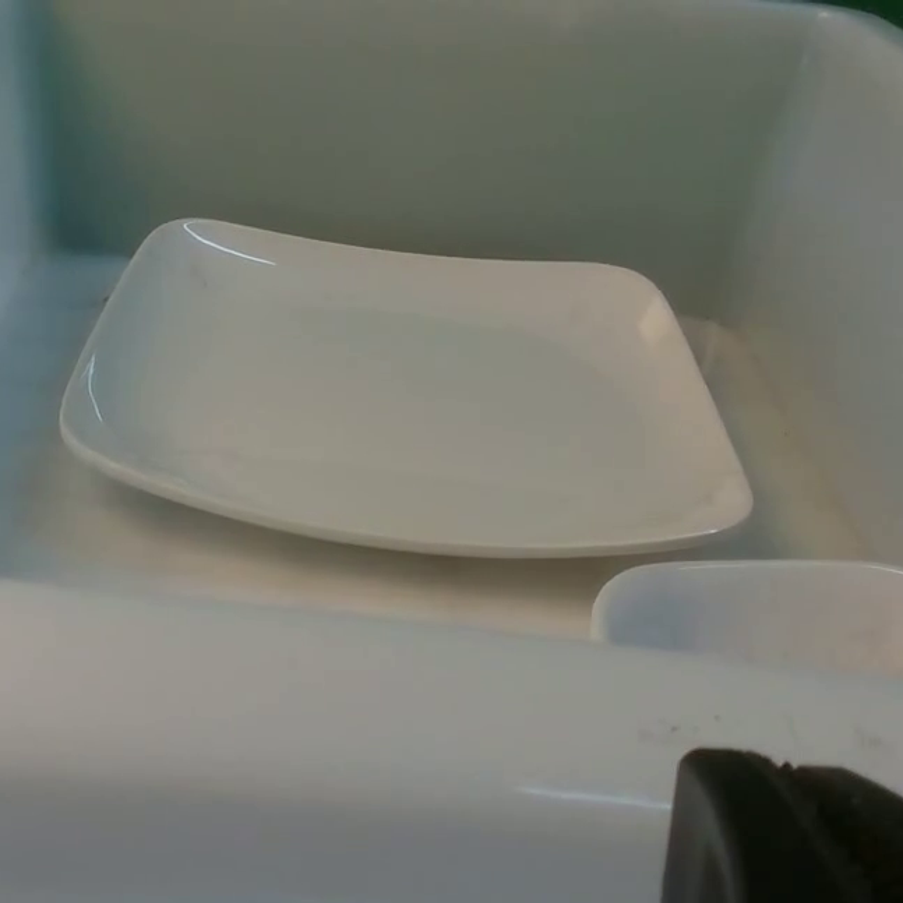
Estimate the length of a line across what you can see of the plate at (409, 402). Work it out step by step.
Actual span ≈ 22.9 cm
Edges: (80, 360), (724, 432)
Span in the image = √((724 - 80)² + (432 - 360)²) = 648 px
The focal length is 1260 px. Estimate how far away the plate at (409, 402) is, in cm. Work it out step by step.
Depth = focal length × actual span / span in the image = 1260 × 22.9 / 648 = 44.5 cm
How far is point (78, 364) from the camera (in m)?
0.439
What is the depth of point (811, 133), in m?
0.505
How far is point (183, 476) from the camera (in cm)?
41.2
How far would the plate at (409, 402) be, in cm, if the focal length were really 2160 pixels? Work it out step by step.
Depth = focal length × actual span / span in the image = 2160 × 22.9 / 648 = 76.3 cm
